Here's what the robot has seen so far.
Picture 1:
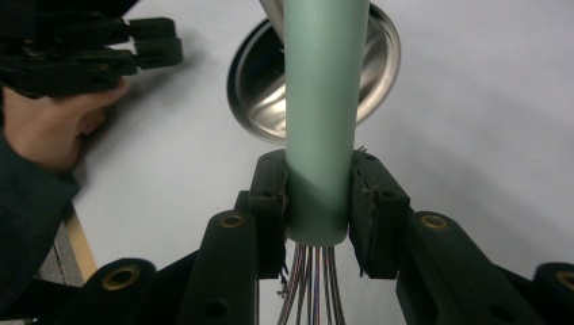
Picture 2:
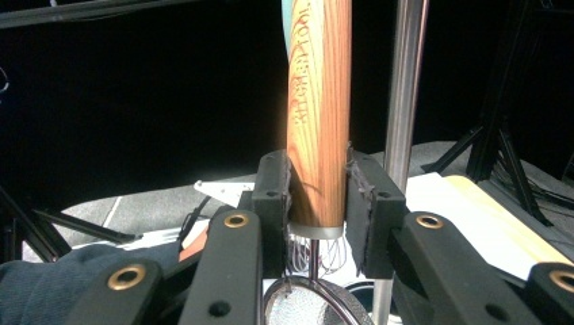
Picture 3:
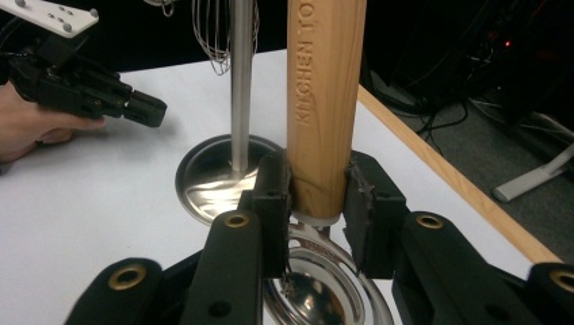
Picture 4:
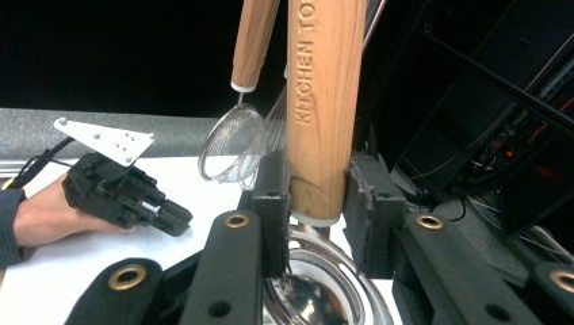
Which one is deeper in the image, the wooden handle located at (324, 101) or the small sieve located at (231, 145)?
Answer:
small sieve
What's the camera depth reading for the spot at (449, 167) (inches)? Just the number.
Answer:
57.7
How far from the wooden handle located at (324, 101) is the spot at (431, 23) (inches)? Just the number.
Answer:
57.2
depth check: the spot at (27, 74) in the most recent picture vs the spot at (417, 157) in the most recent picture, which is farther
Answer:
spot at (417, 157) in the most recent picture
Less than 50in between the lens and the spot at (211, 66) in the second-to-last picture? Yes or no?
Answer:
Yes
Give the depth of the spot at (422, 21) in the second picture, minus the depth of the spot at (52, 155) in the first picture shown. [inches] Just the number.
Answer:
-4.0
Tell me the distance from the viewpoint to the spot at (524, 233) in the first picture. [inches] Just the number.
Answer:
6.2
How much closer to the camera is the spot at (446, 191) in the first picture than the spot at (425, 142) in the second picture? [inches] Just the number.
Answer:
55.6
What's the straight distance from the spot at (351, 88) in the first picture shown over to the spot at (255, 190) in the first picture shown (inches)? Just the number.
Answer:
1.6
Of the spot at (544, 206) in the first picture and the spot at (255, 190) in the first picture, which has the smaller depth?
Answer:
spot at (255, 190) in the first picture
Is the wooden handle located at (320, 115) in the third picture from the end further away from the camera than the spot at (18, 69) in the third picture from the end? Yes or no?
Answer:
No
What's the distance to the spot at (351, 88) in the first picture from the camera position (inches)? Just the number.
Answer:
3.3
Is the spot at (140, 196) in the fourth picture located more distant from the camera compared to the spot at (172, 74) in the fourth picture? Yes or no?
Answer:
No
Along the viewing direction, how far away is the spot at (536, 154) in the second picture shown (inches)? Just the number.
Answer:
54.2
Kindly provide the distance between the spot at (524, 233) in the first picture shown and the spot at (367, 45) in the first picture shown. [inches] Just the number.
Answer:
6.4
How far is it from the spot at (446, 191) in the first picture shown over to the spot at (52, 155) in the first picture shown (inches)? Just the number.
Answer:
12.7
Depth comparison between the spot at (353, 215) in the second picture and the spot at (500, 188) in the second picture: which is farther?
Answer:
spot at (500, 188) in the second picture
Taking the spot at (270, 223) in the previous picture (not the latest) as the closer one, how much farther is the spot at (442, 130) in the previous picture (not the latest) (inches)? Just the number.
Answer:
57.4
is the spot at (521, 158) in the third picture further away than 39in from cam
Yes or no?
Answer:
Yes
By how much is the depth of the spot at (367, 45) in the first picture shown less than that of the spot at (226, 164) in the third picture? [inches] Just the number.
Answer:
5.3
